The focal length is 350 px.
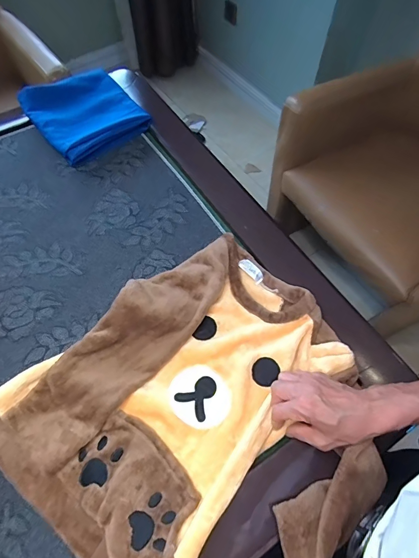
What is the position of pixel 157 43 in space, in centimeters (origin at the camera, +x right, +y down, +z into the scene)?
(-24.3, -109.9, 162.2)

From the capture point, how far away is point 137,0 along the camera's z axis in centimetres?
142.4

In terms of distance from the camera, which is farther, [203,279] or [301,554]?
[203,279]

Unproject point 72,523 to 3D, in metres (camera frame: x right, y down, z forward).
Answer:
(-0.161, 0.287, 0.406)

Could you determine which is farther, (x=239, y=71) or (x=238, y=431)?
(x=239, y=71)

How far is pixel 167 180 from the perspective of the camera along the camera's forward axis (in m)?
0.665

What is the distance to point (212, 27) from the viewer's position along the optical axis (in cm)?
151.1

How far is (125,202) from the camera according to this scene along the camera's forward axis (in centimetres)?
64.3

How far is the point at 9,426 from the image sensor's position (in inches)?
17.26

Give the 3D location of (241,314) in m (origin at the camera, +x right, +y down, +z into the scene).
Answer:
(0.049, 0.055, 0.532)

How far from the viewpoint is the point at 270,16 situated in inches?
51.23

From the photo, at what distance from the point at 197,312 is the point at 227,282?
7.5cm

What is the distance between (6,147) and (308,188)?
2.687 ft

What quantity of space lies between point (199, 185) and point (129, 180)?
0.136m

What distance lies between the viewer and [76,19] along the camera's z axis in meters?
1.556

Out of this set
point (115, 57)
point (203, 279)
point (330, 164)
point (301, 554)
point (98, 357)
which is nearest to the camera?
point (301, 554)

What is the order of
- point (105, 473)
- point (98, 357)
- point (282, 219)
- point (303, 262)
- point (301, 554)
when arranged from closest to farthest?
point (301, 554) → point (105, 473) → point (98, 357) → point (303, 262) → point (282, 219)

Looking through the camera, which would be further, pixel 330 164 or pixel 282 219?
pixel 282 219

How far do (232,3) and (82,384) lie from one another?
152.1 cm

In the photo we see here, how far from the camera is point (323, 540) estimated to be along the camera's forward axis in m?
0.386

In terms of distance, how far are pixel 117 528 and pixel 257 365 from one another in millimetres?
251

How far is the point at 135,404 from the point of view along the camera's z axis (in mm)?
468

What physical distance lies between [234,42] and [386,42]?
2.179 feet
